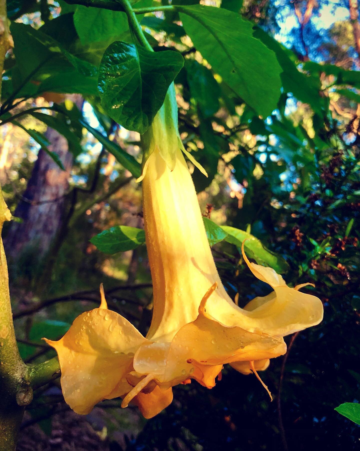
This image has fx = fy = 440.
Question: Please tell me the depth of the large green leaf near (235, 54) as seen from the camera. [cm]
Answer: It's roughly 43.4 centimetres from the lens.

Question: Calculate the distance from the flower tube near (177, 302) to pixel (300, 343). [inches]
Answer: About 7.6 inches, straight-line.

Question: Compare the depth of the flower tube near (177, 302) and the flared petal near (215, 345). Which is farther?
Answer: The flower tube.

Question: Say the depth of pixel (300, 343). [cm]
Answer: Roughly 46.6 centimetres.

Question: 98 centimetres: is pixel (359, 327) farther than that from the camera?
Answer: nope

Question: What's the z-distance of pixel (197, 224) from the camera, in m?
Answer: Looks like 0.372 metres.

